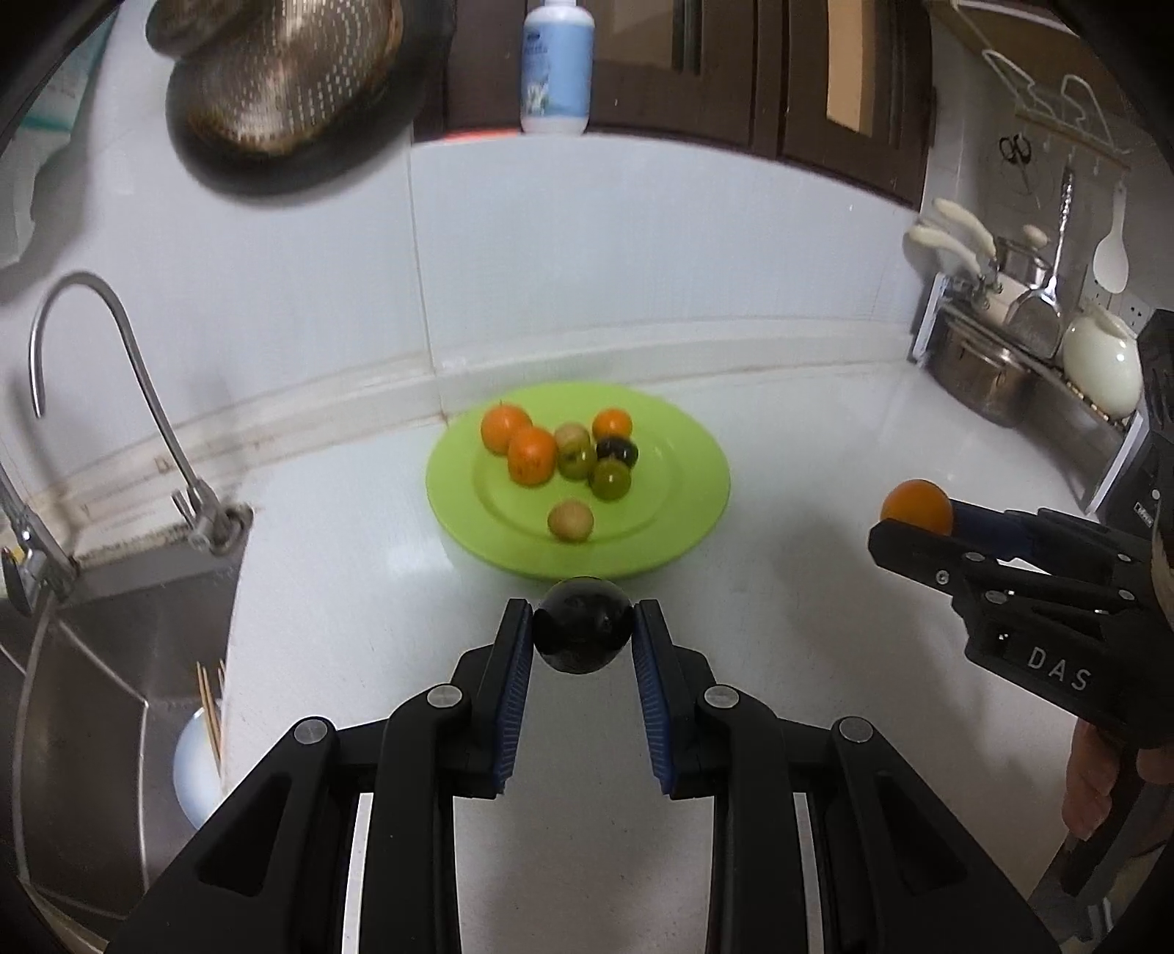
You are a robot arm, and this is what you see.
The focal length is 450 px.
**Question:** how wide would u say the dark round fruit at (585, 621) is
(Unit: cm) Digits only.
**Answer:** 2.5

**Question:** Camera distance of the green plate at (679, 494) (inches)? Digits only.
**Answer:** 12.3

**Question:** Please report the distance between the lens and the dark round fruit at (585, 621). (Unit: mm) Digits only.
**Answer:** 111

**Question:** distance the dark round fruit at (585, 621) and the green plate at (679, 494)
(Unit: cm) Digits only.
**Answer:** 21.5

